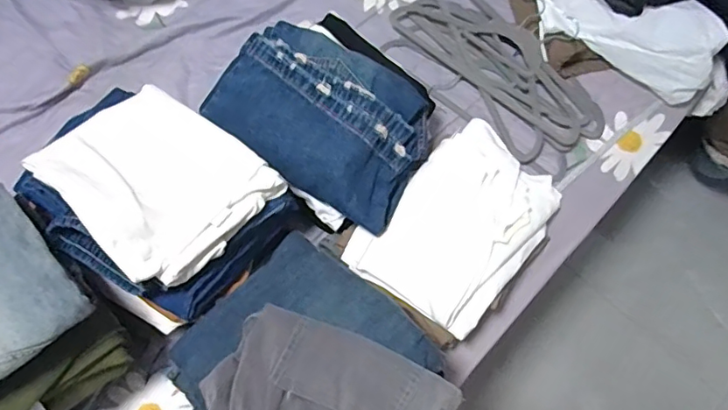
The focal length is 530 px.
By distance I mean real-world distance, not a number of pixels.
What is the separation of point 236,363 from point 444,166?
17.25 inches

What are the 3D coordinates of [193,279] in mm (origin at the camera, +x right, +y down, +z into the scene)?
(-222, 98, 693)

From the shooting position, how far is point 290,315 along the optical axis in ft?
2.09

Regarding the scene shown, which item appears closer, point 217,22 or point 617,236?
point 217,22

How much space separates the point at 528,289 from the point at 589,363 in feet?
2.24

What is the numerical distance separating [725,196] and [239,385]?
1.42 metres

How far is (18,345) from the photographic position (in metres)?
0.57

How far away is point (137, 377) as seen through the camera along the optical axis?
2.670ft

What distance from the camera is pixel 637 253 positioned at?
146.9 cm

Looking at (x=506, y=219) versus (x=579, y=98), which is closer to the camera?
(x=506, y=219)

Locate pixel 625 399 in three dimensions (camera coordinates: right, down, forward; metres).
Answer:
(0.670, 0.499, 1.361)

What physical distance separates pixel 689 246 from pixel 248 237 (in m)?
1.27

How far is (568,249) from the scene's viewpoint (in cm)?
90.2

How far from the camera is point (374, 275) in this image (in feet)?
2.62

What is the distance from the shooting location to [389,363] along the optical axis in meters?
0.63

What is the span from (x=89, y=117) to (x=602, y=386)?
133.4 centimetres

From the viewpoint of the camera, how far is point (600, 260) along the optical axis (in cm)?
147.4

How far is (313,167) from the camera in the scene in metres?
0.78

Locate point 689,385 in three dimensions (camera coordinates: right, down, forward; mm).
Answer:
(819, 454, 1334)

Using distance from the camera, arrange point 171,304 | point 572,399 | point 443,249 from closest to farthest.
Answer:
point 171,304 → point 443,249 → point 572,399

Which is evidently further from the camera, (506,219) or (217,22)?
(217,22)

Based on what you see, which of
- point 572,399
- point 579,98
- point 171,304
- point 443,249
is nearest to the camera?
point 171,304

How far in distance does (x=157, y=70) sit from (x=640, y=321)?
132.7cm
